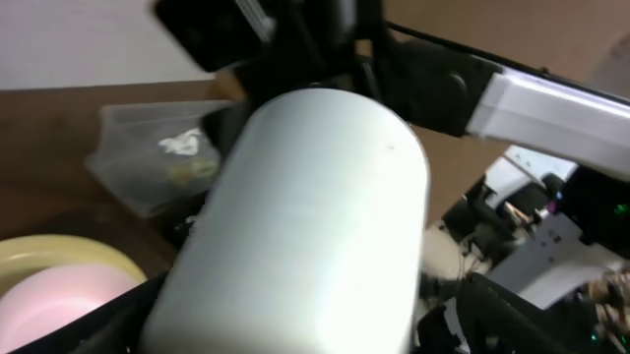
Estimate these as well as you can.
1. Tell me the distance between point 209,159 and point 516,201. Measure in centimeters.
349.1
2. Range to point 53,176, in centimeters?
43.4
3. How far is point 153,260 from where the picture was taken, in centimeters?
42.6
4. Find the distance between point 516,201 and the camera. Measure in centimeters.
328.0
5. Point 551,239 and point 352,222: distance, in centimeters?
35.2
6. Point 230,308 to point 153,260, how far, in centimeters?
42.3
